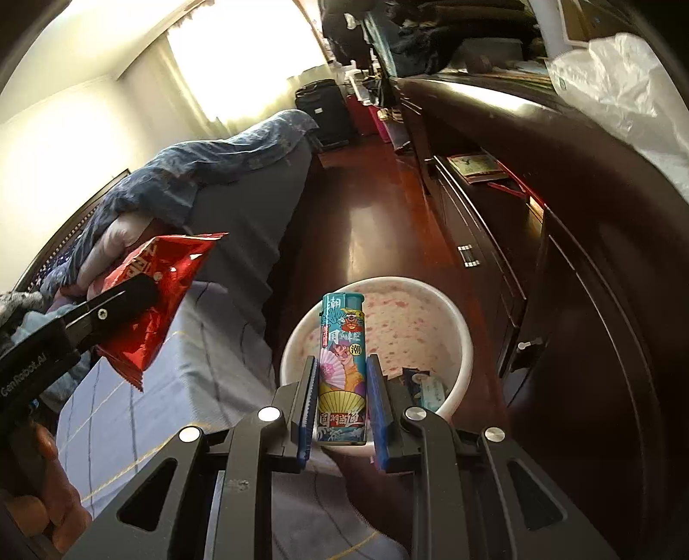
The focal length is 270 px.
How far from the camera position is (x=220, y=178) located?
73.5cm

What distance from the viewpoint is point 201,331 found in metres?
0.385

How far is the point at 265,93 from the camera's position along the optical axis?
2157mm

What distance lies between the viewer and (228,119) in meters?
2.350

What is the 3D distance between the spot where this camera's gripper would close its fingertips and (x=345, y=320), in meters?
0.025

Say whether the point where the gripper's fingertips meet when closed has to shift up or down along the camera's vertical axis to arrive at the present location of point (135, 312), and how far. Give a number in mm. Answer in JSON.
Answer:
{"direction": "up", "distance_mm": 28}

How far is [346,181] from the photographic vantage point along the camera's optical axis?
173.4cm

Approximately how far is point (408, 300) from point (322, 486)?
316 millimetres

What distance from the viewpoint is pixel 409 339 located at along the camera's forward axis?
42.3 centimetres

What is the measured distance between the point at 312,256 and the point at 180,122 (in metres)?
2.881

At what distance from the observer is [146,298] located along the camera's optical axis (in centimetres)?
11.4

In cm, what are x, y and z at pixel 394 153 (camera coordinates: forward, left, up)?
(179.0, -41.9, 109.7)

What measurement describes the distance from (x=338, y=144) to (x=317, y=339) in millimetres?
2485

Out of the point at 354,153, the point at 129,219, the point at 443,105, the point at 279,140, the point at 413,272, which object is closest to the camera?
the point at 443,105

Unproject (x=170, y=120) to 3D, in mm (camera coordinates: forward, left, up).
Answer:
(2254, 2140, 2205)

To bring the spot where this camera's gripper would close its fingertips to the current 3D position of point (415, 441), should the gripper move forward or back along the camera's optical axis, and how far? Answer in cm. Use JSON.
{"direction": "back", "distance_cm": 6.0}

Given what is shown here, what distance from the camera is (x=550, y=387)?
24.9 cm

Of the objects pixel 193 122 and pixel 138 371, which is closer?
pixel 138 371

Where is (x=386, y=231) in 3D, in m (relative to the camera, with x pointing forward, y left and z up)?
(1.179, -0.215, 0.298)

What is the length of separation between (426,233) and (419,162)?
0.349 m

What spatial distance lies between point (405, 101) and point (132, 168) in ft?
10.228

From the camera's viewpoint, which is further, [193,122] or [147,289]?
[193,122]

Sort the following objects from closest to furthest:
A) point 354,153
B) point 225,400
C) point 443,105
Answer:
1. point 225,400
2. point 443,105
3. point 354,153

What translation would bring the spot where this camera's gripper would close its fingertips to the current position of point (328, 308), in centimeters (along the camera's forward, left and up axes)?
(1.0, 0.7, 3.0)

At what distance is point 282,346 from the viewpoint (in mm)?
926

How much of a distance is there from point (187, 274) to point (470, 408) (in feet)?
2.184

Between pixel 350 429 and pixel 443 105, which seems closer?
pixel 350 429
